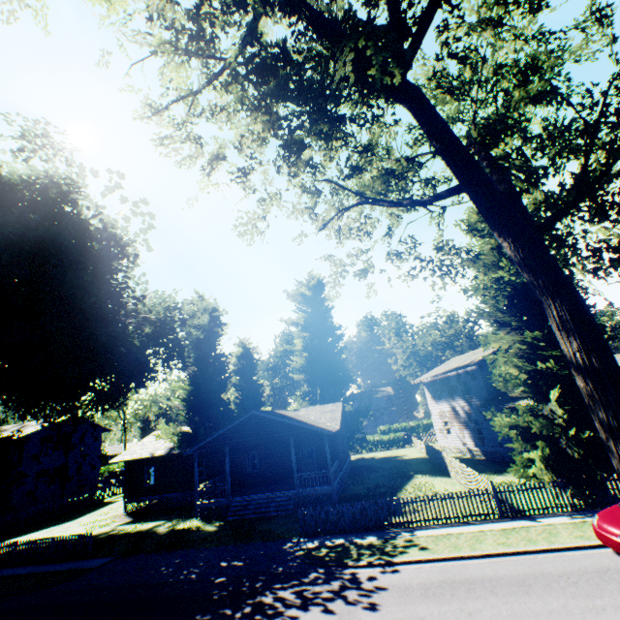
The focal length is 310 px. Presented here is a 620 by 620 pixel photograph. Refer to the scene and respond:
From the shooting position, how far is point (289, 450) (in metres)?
26.9

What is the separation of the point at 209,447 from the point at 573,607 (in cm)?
2117

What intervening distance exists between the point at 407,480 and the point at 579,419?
13.9 meters

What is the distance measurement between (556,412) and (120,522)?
30.6 metres

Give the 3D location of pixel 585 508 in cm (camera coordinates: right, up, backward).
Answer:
(1220, -877, -1372)

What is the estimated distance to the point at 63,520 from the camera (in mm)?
28625

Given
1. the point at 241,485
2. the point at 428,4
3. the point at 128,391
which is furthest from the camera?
the point at 128,391

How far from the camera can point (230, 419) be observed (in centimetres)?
3127

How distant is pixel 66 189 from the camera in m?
25.2

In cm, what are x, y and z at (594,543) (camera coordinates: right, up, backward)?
(976, -803, -1064)

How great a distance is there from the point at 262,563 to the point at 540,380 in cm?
1484

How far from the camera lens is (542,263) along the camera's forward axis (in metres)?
3.93

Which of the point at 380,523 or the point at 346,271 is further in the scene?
the point at 380,523

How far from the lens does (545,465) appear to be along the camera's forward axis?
14.2m

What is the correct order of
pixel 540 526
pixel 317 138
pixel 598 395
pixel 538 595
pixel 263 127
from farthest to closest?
pixel 540 526
pixel 538 595
pixel 263 127
pixel 317 138
pixel 598 395

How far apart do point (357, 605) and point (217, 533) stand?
11987mm

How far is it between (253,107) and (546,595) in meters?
15.3

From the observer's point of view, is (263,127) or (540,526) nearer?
(263,127)

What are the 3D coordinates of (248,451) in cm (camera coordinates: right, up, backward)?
(-546, -1260, -2752)

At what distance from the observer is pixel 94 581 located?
45.8 ft

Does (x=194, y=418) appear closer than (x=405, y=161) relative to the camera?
No

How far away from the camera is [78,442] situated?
3909 cm

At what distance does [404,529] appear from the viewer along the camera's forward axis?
14367 millimetres
